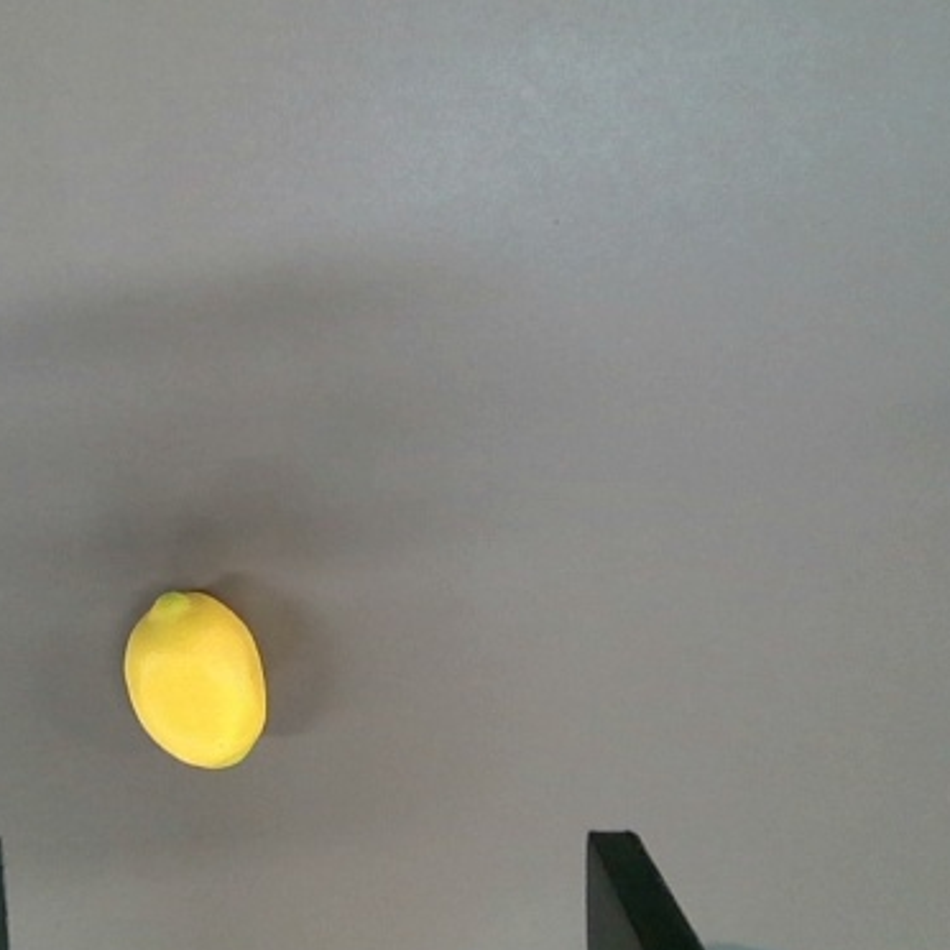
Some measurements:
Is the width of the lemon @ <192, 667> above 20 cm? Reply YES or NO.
NO
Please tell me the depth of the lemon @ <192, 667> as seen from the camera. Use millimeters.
about 451 mm
